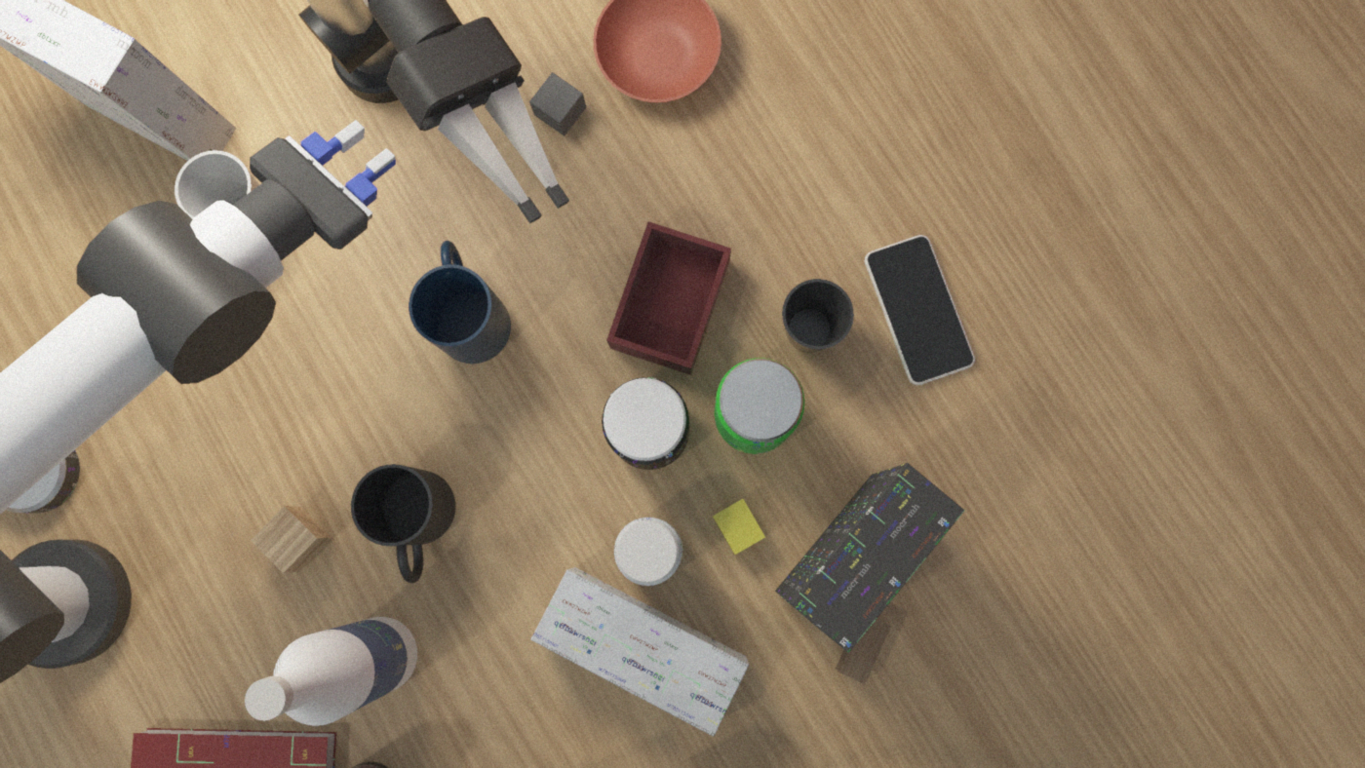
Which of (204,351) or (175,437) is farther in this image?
(175,437)

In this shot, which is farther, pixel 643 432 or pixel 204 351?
pixel 643 432

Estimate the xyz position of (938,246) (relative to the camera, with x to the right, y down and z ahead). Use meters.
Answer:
(0.270, -0.145, 1.169)

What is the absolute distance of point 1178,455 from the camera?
3.731 feet

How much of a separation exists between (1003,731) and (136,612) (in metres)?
0.884

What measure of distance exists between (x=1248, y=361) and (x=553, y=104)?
768 mm

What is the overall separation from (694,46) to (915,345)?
1.307ft

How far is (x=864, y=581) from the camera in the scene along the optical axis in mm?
927

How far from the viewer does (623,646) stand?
1.048m

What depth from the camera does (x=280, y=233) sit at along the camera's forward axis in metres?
0.872

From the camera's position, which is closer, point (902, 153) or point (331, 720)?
point (331, 720)

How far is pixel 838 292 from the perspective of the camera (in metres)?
1.085

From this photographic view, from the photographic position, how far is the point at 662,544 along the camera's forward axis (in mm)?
1026

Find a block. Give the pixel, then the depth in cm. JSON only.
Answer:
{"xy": [291, 539], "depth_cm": 109.1}

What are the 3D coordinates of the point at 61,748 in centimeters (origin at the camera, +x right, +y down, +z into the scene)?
(-62.3, 36.6, 111.3)

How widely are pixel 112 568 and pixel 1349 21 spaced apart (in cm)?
141.5

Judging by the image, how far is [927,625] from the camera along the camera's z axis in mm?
1118

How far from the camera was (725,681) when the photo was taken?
1042 millimetres

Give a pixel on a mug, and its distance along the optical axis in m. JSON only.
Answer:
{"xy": [403, 511], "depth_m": 1.136}
